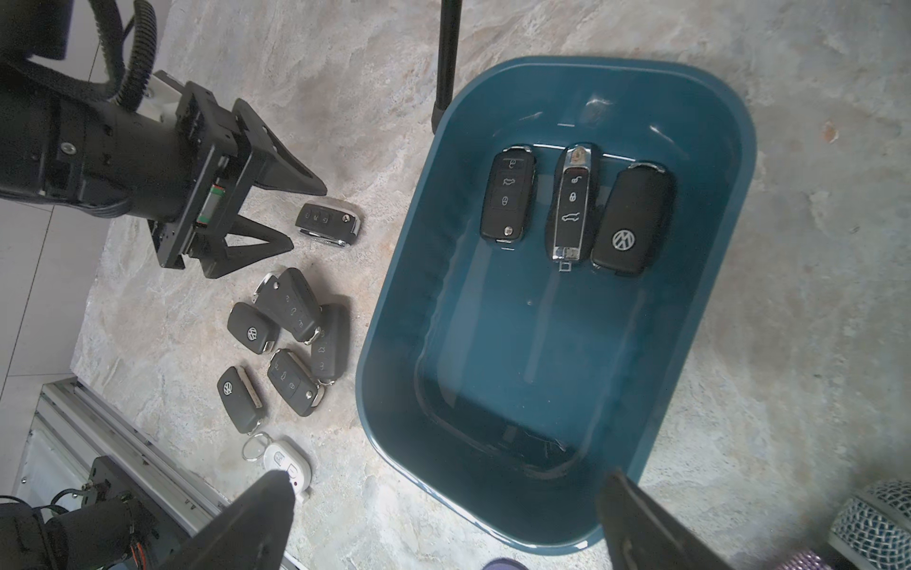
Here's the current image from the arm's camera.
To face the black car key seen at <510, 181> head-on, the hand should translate 2 inches right and 2 inches up.
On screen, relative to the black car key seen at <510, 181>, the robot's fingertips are lower.
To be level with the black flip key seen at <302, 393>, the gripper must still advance 7 inches.
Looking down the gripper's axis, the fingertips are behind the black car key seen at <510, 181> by 7 inches.
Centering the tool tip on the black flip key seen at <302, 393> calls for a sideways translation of 5 inches left.
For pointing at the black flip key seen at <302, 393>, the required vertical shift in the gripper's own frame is down.
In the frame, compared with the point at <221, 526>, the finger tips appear higher.
